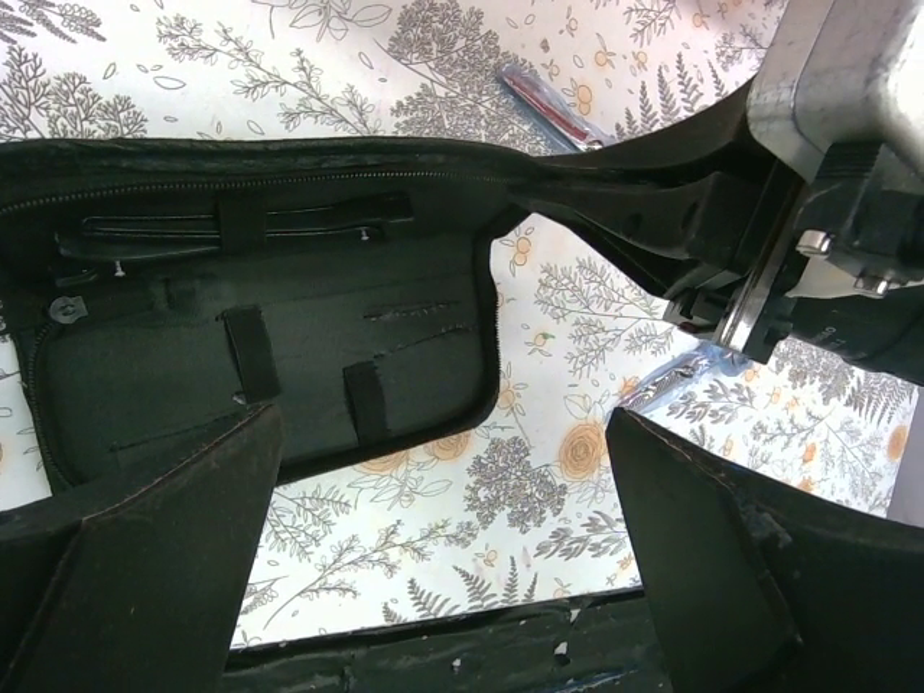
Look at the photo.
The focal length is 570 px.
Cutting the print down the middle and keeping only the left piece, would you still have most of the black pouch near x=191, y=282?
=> yes
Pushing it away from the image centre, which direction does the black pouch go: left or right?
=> left
